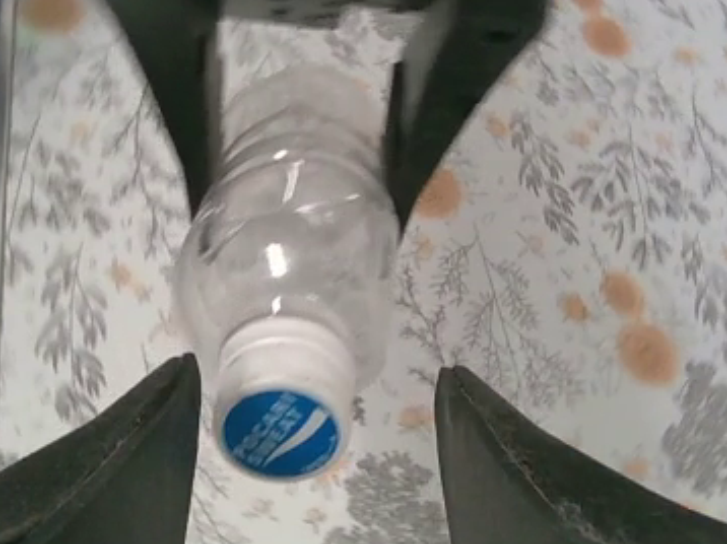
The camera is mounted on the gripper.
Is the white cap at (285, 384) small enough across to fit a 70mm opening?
Yep.

